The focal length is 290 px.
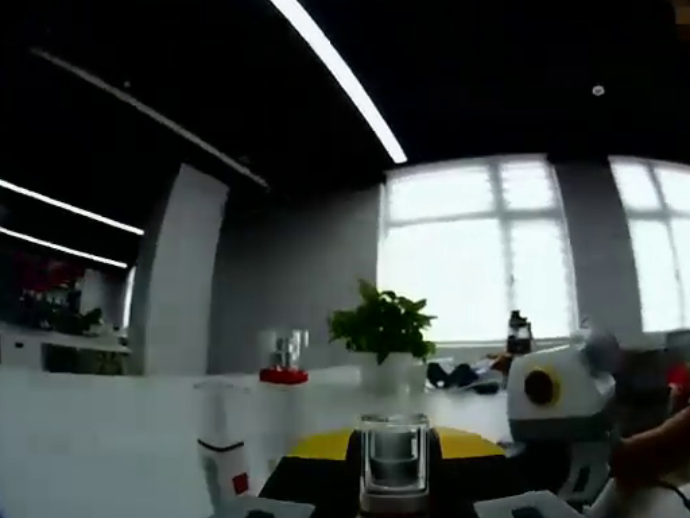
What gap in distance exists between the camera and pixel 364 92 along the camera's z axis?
1.78m

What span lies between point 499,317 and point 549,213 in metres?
1.04

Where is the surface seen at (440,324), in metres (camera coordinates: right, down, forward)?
(0.794, 0.543, 2.259)

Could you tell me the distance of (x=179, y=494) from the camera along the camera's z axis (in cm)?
16.6

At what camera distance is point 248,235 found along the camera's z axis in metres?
3.63

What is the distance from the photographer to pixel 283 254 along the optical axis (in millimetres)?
3224

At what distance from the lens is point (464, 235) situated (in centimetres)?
237.2

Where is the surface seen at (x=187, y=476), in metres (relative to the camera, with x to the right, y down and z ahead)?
(-0.182, 0.218, 0.205)

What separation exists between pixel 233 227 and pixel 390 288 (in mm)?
2475

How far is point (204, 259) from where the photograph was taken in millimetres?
2769

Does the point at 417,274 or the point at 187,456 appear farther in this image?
the point at 417,274

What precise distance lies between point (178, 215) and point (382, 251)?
81.29 inches

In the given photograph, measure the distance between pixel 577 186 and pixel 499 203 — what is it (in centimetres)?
79.4

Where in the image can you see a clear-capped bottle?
(394, 497)

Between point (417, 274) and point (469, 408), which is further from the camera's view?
point (417, 274)

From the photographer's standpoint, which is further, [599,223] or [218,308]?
[218,308]

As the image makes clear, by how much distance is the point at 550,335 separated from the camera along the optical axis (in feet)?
5.79

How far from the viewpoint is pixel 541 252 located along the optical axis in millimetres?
1982
